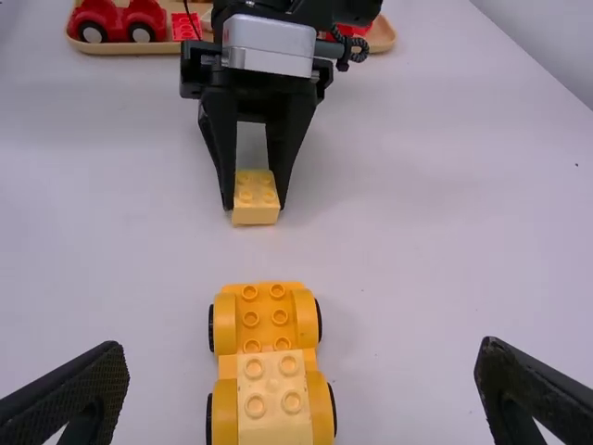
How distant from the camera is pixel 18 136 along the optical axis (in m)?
0.30

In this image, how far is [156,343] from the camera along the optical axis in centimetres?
20.8

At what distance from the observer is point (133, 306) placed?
0.723ft

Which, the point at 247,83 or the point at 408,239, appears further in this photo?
the point at 408,239

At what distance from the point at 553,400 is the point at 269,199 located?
0.675 ft

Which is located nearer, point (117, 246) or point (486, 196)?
point (117, 246)

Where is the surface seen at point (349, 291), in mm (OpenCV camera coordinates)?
(34, 43, 241)

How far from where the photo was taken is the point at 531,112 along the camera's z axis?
40.0cm

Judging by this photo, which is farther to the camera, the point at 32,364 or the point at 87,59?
the point at 87,59

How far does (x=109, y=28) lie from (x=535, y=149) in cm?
44.5

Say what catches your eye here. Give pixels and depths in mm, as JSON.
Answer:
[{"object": "light yellow block", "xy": [274, 394], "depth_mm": 162}]

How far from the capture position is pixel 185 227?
260 millimetres

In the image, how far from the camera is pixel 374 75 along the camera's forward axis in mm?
413

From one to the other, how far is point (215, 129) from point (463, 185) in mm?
216

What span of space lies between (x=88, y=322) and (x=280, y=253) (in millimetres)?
124

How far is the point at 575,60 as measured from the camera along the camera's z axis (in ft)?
1.50

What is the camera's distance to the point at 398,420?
0.643ft

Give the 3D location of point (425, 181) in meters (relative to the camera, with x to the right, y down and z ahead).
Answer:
(0.111, -0.039, 0.314)
